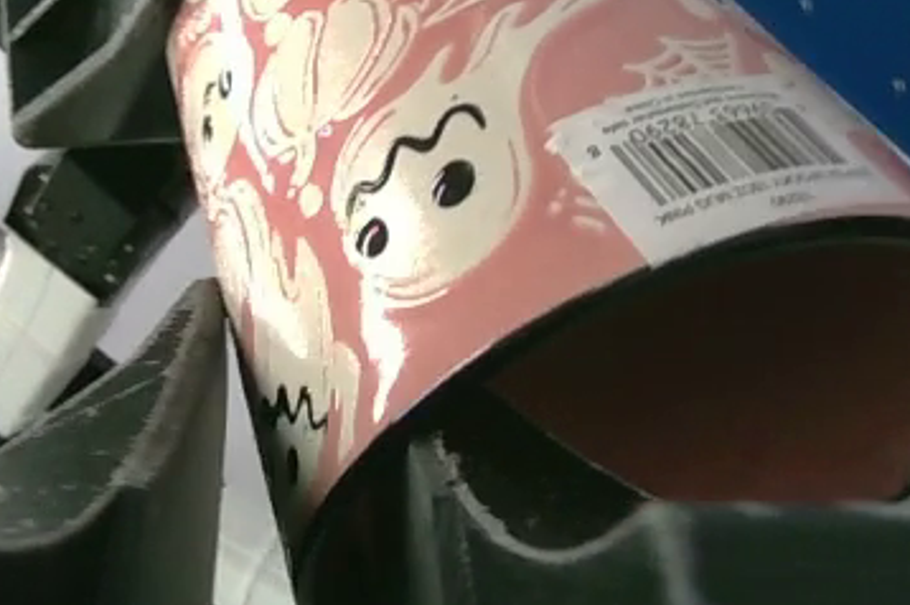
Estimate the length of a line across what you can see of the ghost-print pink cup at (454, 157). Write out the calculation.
Real size ≈ 8.5 cm
Edges: (197, 185), (854, 115)
Apparent size = sqrt((854 - 197)^2 + (185 - 115)^2) = 661 px
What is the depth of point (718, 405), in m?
0.143
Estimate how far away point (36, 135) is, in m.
0.216
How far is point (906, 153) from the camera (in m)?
0.668
